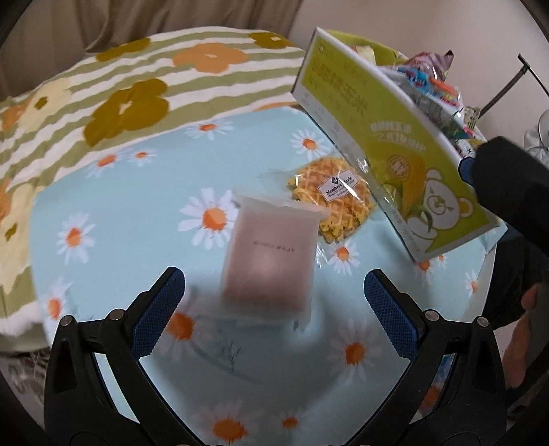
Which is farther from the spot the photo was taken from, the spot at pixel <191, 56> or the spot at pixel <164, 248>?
The spot at pixel <191, 56>
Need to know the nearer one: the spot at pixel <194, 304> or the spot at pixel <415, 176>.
The spot at pixel <194, 304>
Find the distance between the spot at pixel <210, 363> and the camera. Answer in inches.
5.4 inches
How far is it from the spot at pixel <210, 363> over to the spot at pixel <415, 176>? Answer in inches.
9.9 inches
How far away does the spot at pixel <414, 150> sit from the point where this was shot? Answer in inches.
6.5 inches
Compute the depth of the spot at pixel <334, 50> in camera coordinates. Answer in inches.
7.0 inches
